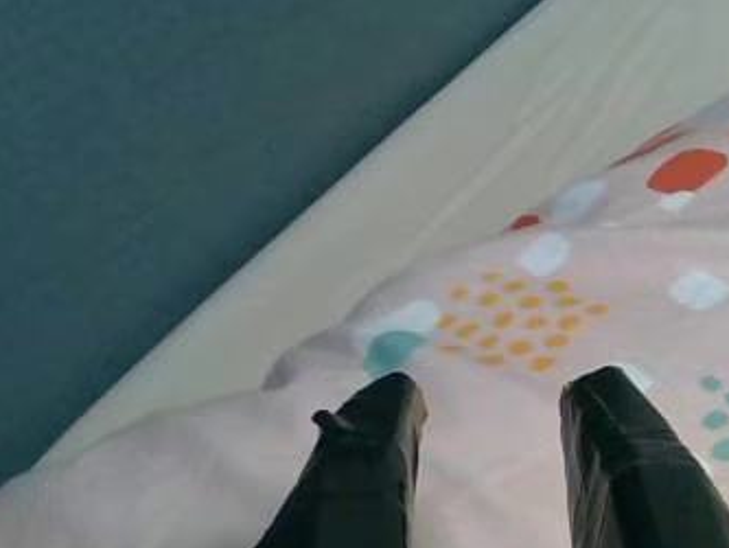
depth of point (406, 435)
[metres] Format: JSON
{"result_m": 0.09}

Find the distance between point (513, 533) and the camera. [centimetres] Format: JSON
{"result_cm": 22}

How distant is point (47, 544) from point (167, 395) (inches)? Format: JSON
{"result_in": 9}

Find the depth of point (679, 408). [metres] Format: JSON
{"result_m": 0.24}

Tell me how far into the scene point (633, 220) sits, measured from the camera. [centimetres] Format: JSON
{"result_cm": 33}

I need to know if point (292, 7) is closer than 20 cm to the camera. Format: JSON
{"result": false}

